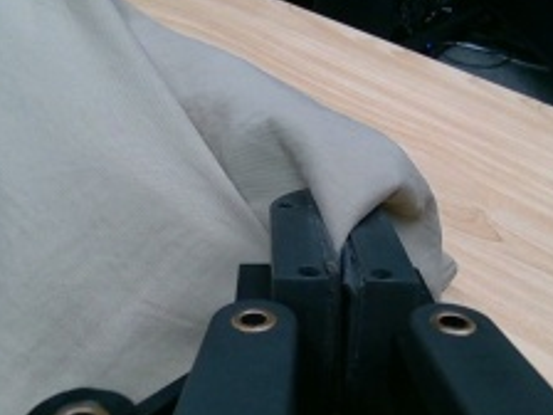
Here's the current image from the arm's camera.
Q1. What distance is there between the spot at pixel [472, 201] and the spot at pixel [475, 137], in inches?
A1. About 2.9 in

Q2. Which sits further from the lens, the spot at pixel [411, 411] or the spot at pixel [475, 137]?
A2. The spot at pixel [475, 137]

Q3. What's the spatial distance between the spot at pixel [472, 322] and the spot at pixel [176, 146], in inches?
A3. About 3.3 in

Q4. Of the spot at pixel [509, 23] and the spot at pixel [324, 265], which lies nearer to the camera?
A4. The spot at pixel [324, 265]

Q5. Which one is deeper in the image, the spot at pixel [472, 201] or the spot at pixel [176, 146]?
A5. The spot at pixel [472, 201]

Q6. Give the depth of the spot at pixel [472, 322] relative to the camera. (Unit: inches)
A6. About 2.9 in

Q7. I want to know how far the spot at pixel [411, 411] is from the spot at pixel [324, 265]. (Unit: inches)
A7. About 1.0 in

